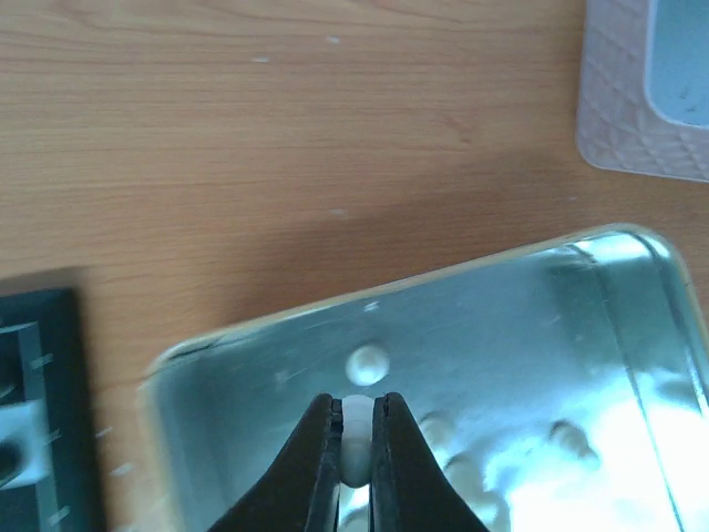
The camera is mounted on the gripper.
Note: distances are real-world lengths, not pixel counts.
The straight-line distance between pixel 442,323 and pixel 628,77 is one hundred twenty-one millimetres.
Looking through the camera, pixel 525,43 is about two hundred seven millimetres away.
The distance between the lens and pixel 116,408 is one hundred ninety-five millimetres.
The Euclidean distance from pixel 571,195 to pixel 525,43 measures seventy-seven millimetres.
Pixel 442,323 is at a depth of one hundred ninety-one millimetres.
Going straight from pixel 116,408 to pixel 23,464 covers thirty-eight millimetres.
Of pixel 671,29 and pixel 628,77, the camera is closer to pixel 628,77.
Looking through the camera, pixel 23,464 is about one hundred seventy-eight millimetres away.
